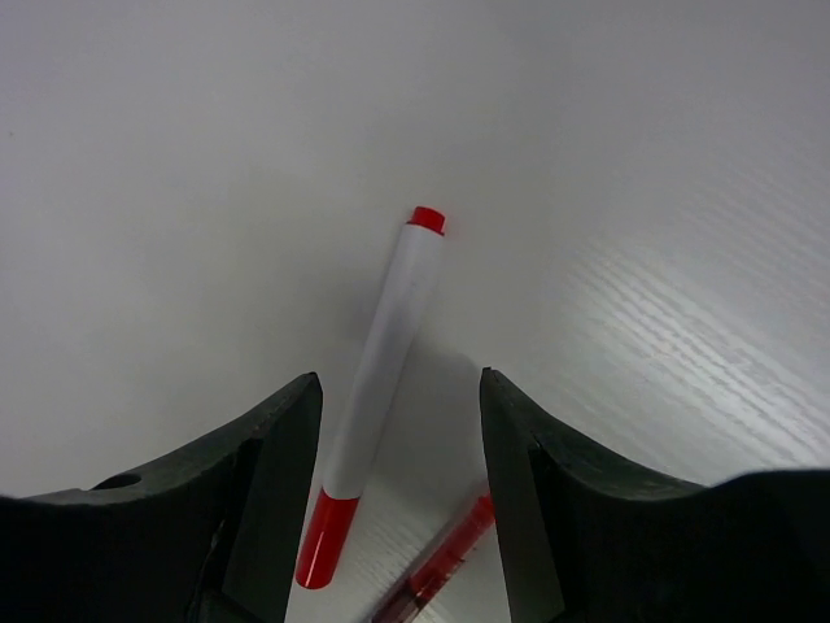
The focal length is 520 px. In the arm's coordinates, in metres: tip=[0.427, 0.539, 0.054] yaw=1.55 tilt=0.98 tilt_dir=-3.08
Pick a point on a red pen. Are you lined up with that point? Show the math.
Red pen: pixel (410, 596)
Where the gripper would land, going straight down: (406, 380)
Offset right in the image ≈ 0.000 m
Offset up in the image ≈ -0.066 m
Image right, in the arm's axes = (cos(yaw), sin(yaw)) = (cos(1.55), sin(1.55)) = (0.021, 1.000)
Image up, in the arm's axes = (-sin(yaw), cos(yaw)) = (-1.000, 0.021)
Move = offset right × image right + offset up × image up = 0.000 × (0.021, 1.000) + (-0.066) × (-1.000, 0.021) = (0.066, -0.001) m
New position = tip + move = (0.427, 0.539) + (0.066, -0.001) = (0.493, 0.538) m
Distance to move = √(0.066² + (-0.001)²) = 0.066 m
Lined up (within 0.02 m)? 0.066 ≥ 0.02, so no
